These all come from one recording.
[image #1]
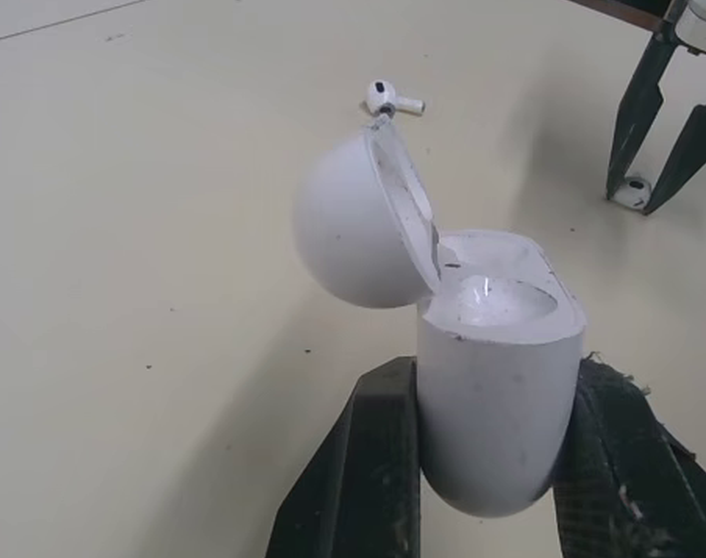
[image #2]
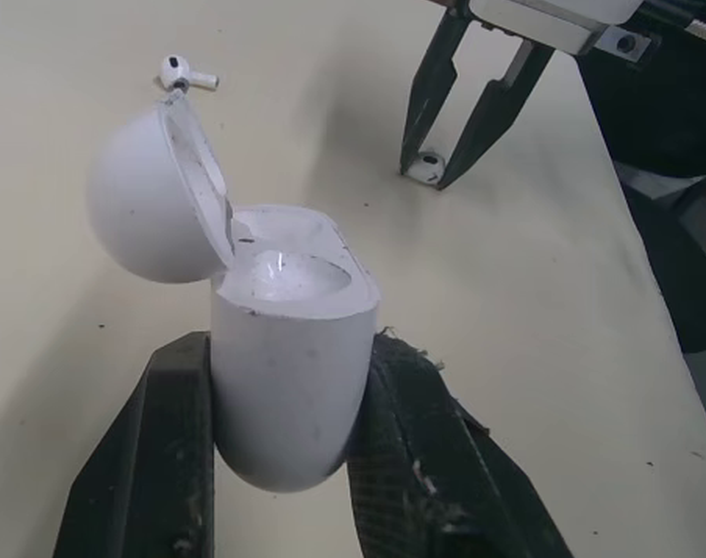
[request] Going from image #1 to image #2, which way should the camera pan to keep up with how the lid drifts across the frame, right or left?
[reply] left
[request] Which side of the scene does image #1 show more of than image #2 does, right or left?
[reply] left
